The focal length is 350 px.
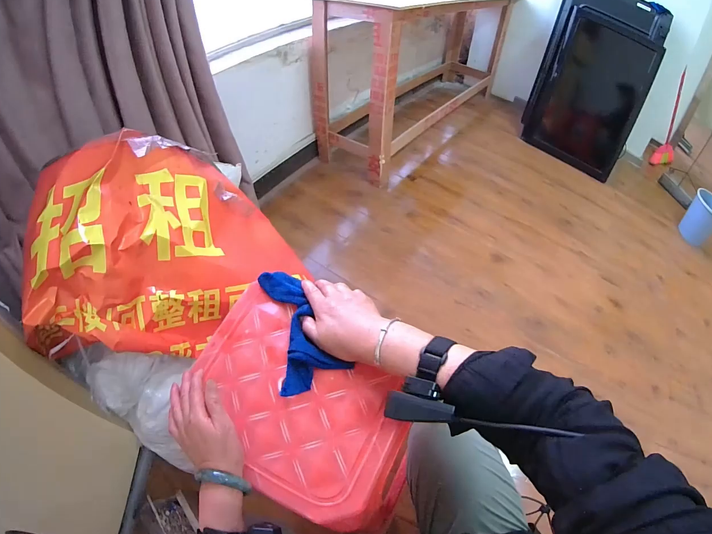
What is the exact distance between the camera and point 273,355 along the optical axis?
17.22 inches

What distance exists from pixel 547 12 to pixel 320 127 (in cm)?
129.6

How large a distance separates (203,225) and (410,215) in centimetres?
79.9

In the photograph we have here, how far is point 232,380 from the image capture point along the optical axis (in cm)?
41.7

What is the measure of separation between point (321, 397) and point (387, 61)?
0.921 metres

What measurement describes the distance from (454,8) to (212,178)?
1077 millimetres

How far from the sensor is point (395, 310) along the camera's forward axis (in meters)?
1.020

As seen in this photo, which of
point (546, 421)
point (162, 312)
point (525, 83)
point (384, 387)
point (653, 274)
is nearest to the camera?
point (546, 421)

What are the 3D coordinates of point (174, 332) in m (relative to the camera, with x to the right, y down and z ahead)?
(-0.350, 0.121, 0.591)

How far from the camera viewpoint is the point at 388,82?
0.962 meters

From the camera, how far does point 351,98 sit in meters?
1.339

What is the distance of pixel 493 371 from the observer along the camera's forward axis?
11.82 inches

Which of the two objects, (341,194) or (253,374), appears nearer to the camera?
(253,374)

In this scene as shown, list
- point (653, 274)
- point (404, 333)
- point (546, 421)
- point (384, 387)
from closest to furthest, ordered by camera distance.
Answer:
point (546, 421), point (404, 333), point (384, 387), point (653, 274)

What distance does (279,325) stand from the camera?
461 millimetres

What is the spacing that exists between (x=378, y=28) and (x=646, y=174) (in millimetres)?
1640

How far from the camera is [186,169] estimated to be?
0.599 m

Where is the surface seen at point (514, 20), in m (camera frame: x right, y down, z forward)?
(0.758, -1.305, 1.350)

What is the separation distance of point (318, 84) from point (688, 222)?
66.02 inches

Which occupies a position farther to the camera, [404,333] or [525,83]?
[525,83]

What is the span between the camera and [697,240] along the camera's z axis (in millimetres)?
1030

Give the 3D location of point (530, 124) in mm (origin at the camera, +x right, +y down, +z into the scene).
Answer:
(866, -739, 1511)

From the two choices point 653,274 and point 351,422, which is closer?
point 351,422
